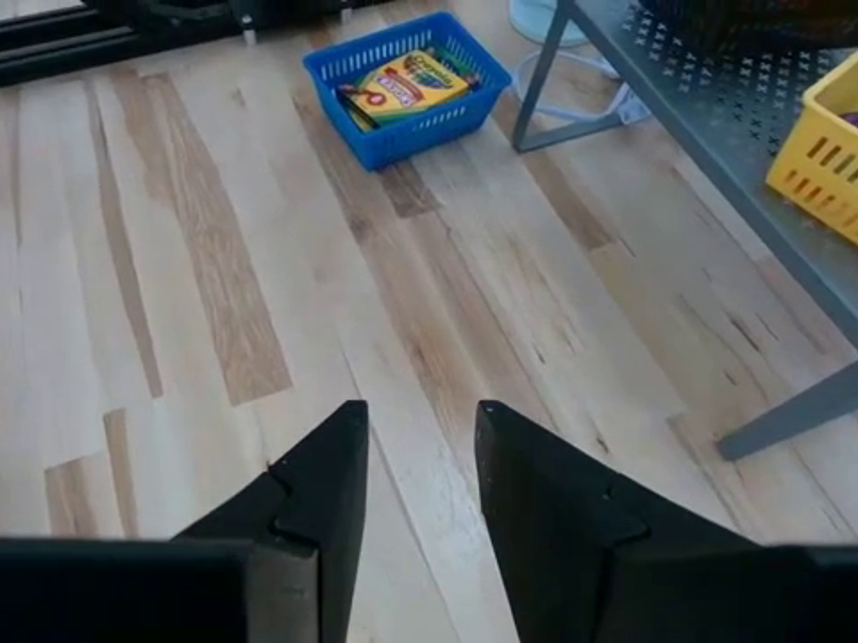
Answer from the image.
The lateral offset of the yellow bin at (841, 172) from the gripper fingertips is 22.0 centimeters right.
From the hand camera's perspective, the yellow bin is offset from the gripper centerline by 2.7 centimeters up.
Projected onto the approach axis, the distance from the fingertips to the yellow bin comes to 19.3 centimeters.
